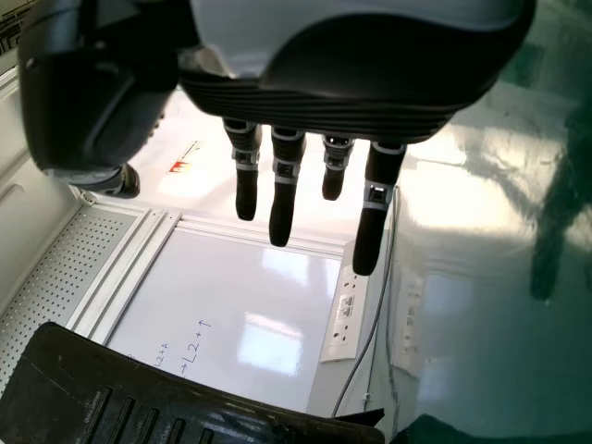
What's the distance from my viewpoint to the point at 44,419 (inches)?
6 inches
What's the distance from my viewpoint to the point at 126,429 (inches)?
6 inches
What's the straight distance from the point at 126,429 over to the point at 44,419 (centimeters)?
7 centimeters
